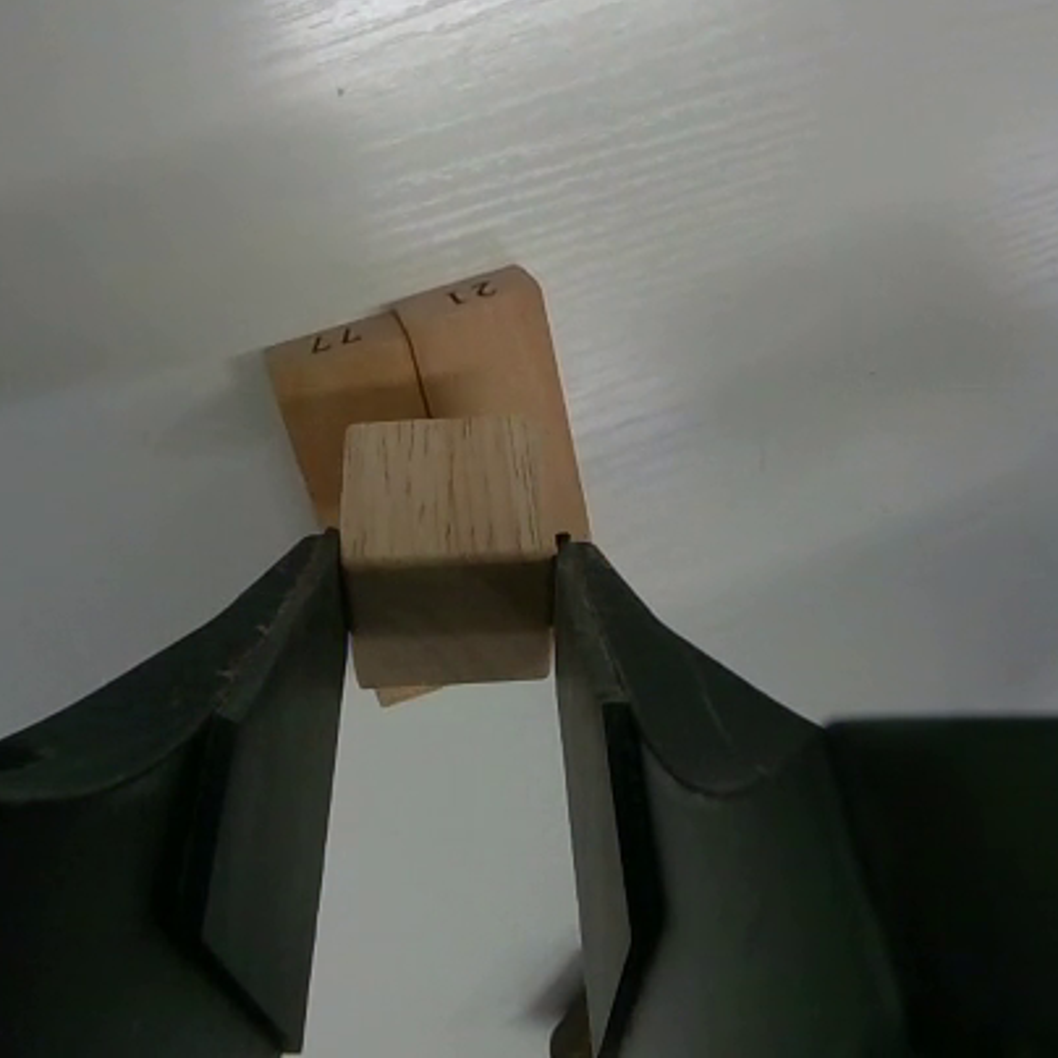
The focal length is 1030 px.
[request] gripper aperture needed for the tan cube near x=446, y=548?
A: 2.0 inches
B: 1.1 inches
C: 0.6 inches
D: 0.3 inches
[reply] B
